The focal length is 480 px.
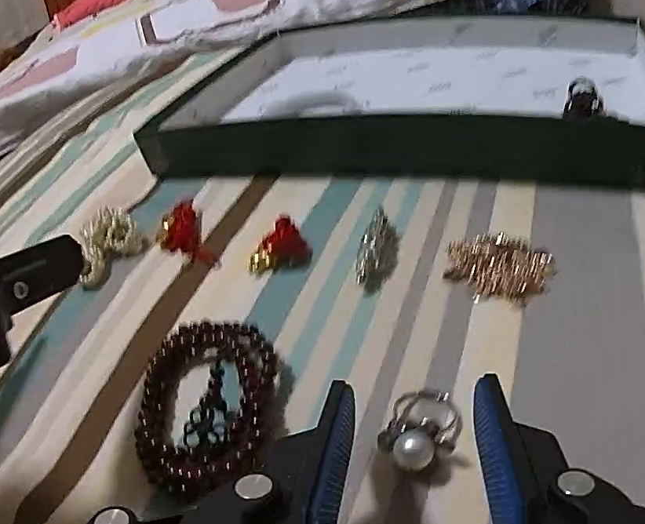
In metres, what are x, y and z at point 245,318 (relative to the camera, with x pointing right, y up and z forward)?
(-0.031, -0.022, 0.190)

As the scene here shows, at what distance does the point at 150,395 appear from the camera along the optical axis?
0.16 meters

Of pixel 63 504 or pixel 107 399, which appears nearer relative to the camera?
pixel 63 504

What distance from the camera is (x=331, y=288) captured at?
0.19 metres

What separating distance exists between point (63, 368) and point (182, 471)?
0.10 metres

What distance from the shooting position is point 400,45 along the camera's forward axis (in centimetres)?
38.8

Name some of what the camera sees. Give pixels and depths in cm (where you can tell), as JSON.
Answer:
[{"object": "pearl ring", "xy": [418, 434]}, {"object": "dark green tray", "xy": [426, 147], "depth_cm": 21.9}, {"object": "dark red bead bracelet", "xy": [206, 406]}]

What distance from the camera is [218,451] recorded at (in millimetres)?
137

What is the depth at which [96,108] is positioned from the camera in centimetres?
53.6

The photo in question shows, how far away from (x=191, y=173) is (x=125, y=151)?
4.67 inches

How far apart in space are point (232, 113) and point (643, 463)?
1.156 feet

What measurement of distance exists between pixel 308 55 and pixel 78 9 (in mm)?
2044

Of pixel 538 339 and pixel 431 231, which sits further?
pixel 431 231

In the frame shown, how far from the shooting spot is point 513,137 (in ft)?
0.65

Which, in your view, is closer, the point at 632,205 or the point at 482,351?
the point at 482,351

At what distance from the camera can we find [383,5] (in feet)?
2.42

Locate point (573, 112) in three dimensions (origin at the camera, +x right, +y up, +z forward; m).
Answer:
(0.138, 0.087, 0.235)

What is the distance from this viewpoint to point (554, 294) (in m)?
0.16
